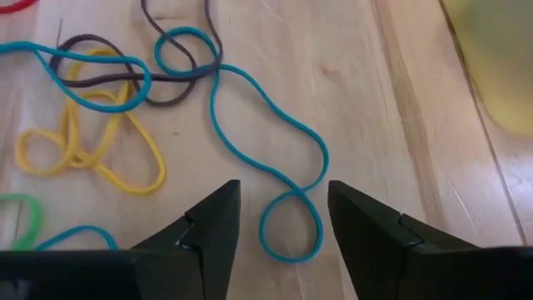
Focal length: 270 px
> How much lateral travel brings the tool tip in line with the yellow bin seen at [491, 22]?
10.0 centimetres right, approximately.
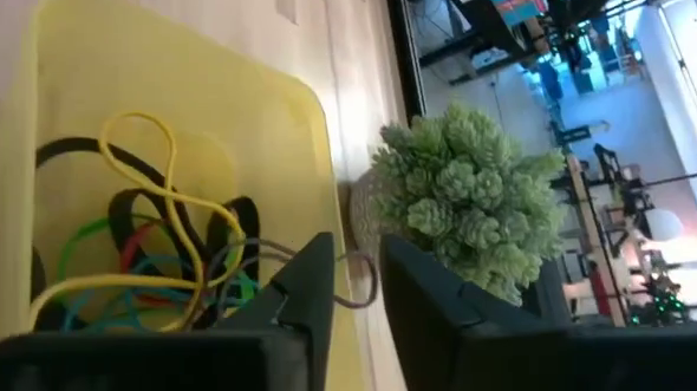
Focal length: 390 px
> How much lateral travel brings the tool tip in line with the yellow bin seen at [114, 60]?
9.1 centimetres left, approximately.
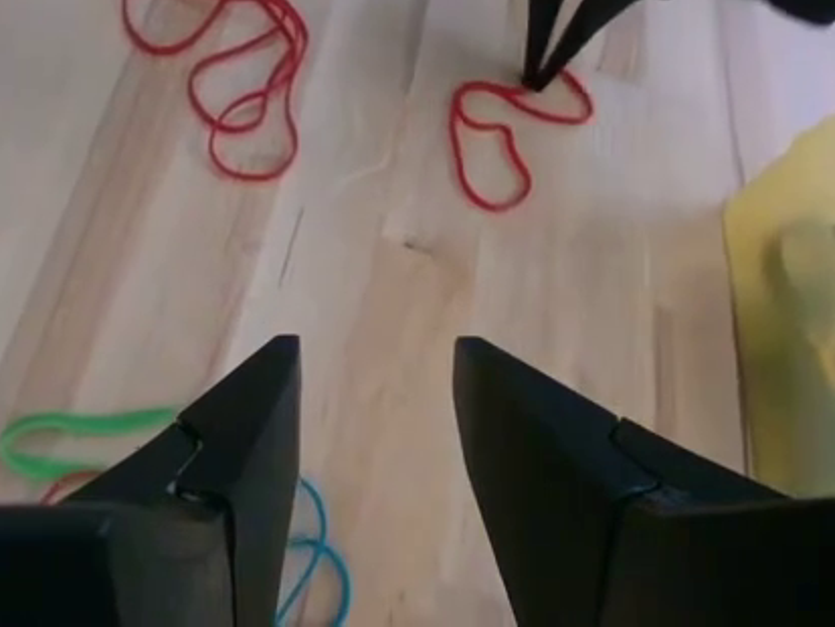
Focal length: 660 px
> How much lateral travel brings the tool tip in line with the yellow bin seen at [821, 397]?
18.0 centimetres right, approximately.
